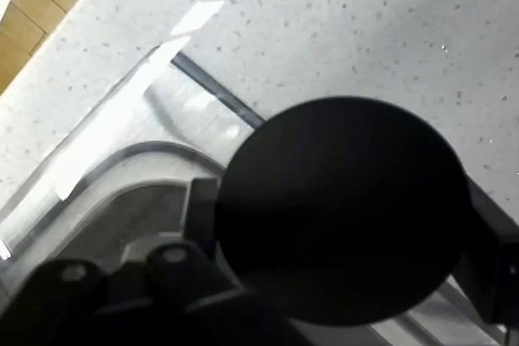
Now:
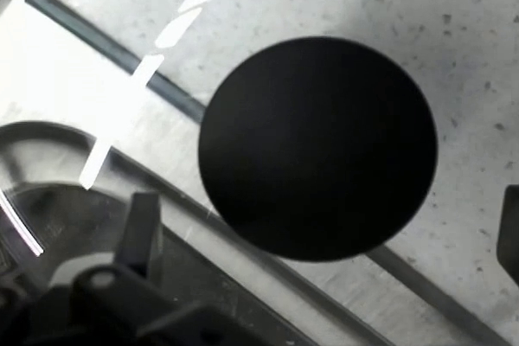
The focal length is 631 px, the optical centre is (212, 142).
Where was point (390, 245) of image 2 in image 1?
hidden
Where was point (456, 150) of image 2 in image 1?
hidden
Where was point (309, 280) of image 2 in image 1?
hidden
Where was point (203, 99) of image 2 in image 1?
hidden
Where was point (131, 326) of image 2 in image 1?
on the gripper
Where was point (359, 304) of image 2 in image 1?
hidden
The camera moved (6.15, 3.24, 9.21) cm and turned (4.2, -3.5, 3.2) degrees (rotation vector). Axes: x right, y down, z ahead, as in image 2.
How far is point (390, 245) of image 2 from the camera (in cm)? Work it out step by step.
Same point in image 1: hidden, so can't triangulate
Depth: about 23.4 cm
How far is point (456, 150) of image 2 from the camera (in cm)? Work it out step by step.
Same point in image 1: hidden, so can't triangulate
Depth: about 22.0 cm
